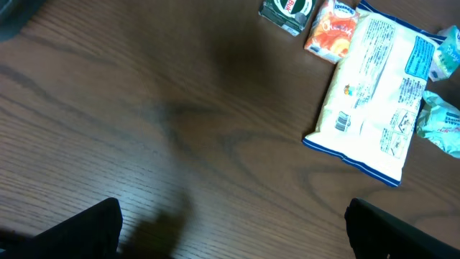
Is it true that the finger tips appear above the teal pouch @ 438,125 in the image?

no

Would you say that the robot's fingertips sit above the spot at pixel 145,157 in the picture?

no

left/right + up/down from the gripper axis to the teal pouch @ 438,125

11.6 in to the right, 2.6 in down

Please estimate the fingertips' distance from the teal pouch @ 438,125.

about 14.9 in

